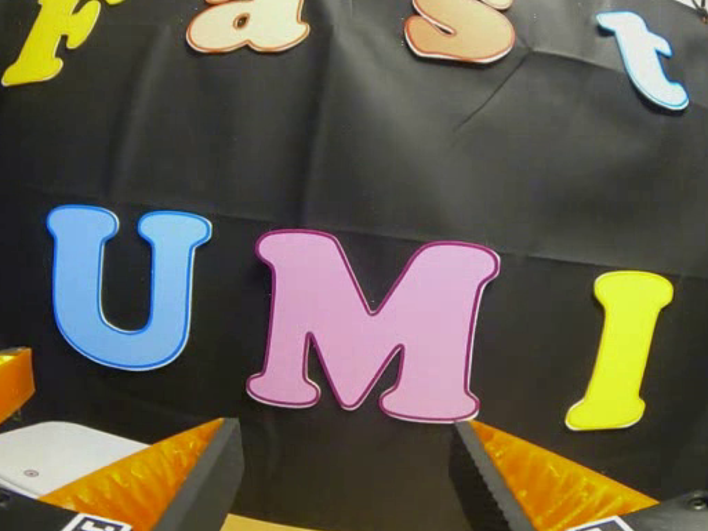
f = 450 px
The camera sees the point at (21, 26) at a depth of 58 cm.
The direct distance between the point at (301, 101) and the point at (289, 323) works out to 37 cm.
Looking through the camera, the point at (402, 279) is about 57 cm away.
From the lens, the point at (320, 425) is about 58 cm away.
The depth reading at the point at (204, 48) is 64 cm.
